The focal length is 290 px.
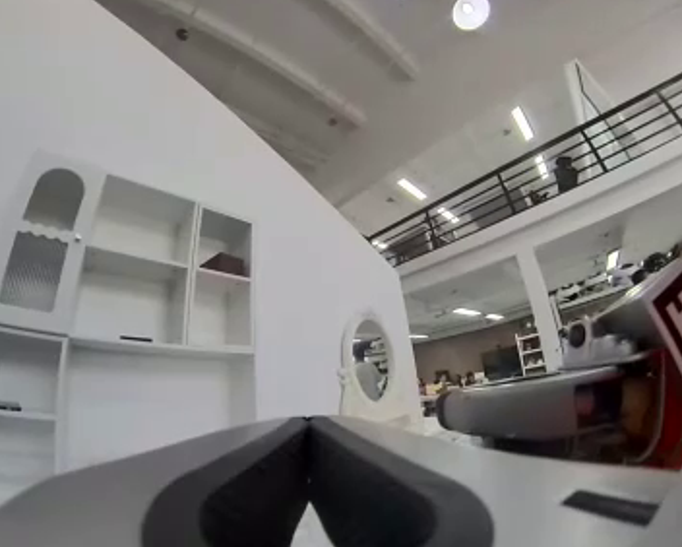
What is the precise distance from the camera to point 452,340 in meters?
7.686

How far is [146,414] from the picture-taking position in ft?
2.941

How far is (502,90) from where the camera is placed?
12.467 feet

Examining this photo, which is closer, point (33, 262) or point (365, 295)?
point (33, 262)

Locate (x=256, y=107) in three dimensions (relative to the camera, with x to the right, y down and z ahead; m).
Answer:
(-1.257, -2.666, 4.175)

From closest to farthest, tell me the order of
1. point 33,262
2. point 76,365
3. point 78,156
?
1. point 33,262
2. point 76,365
3. point 78,156

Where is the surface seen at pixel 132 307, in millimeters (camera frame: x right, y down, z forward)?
(-834, 136, 987)

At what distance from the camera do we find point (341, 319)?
1960 mm

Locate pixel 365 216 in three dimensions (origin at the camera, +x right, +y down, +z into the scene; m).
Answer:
(0.557, -1.281, 6.579)

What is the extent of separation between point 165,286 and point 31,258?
22.44 inches

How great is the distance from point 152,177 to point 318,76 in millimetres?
3930

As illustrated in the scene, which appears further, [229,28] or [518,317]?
[518,317]

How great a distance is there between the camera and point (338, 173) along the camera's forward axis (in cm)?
550.9

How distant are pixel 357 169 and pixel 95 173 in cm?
486.7

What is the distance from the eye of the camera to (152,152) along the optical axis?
49.47 inches

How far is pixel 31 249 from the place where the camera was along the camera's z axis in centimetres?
58.7

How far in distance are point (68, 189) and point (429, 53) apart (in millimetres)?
5222

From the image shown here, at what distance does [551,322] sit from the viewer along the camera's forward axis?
3416 millimetres

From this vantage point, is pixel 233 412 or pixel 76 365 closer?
pixel 76 365

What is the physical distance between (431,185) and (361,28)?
3.277m

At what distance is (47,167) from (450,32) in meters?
5.289

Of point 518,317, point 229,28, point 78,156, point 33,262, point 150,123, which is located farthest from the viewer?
point 518,317

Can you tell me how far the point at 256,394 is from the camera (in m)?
1.059
